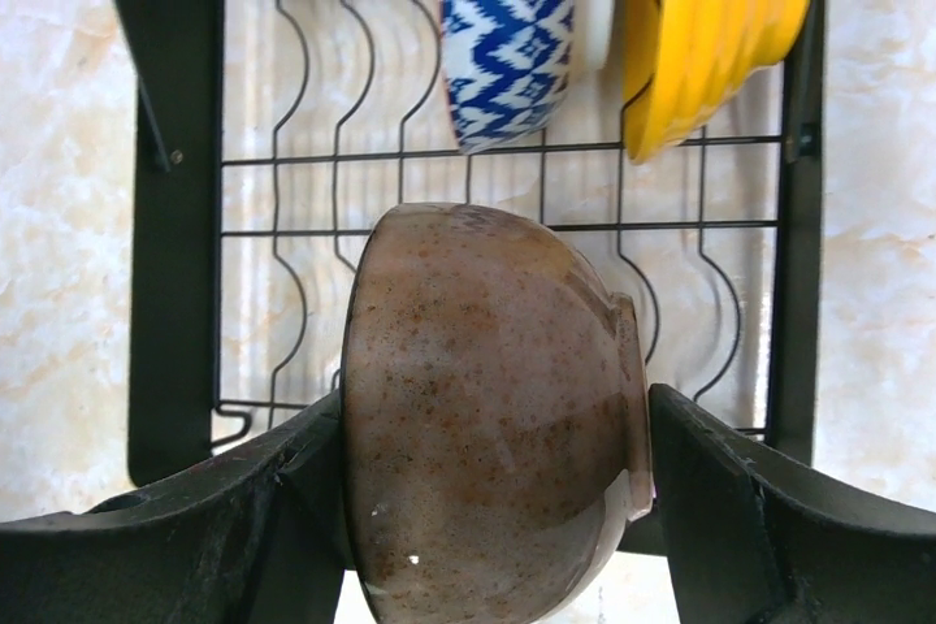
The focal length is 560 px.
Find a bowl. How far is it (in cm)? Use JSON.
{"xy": [498, 486], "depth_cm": 10.7}
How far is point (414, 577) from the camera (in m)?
0.107
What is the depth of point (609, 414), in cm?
11.8
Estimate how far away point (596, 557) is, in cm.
12.4
